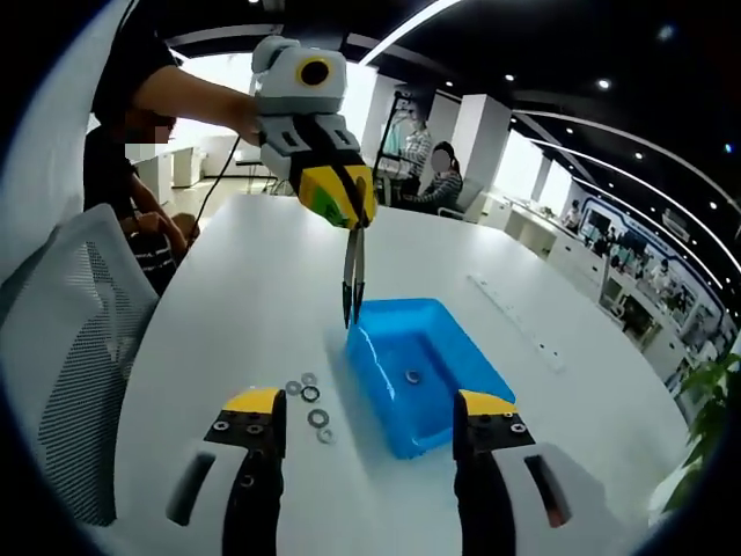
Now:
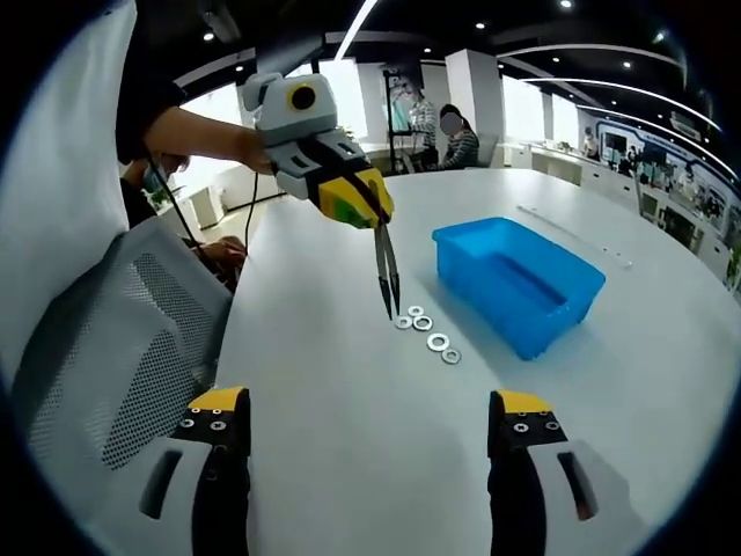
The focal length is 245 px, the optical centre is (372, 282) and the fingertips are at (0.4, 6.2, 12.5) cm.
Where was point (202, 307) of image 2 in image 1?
[129, 302]
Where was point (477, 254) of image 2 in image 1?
[395, 332]
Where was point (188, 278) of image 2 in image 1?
[121, 272]
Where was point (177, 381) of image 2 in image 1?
[103, 377]
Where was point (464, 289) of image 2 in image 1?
[363, 370]
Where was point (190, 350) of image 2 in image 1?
[113, 344]
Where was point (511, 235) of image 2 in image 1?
[437, 320]
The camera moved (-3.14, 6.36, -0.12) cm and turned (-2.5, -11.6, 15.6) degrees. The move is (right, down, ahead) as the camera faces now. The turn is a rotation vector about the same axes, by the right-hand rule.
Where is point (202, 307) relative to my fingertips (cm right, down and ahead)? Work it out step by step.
Same point in image 1: (129, 302)
Lens distortion: too large to triangulate
Depth by eye ≈ 24.7 cm
Right of the camera ≈ -20.8 cm
Down from the camera ≈ 3.0 cm
Offset = (right, down, depth) − fingertips = (-20.8, 3.0, 24.7) − (0.4, 6.2, 12.5) = (-21.2, -3.2, 12.2) cm
Between the fingers? no
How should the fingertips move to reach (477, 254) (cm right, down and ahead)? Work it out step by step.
Same point in image 1: (395, 332)
Lens distortion: small
Without the rotation = (395, 332) rotated by (2.5, 11.6, -15.6) degrees = (458, 308)
Disparity in y = 308 − 254 = 54 px
Pixels from centre = 308 − 282 = 26 px
Depth = (focal length × move down − pixels from centre × move ahead) / disparity = (245 × 6.36 − 26 × (-0.12)) / 54 = (1558.2 − (-3.12)) / 54 = 1561.32 / 54 = 28.9 cm
Right of the camera ≈ 13.4 cm
Down from the camera ≈ -3.6 cm
Offset = (right, down, depth) − fingertips = (13.4, -3.6, 28.9) − (0.4, 6.2, 12.5) = (13.0, -9.8, 16.4) cm
Between the fingers? no
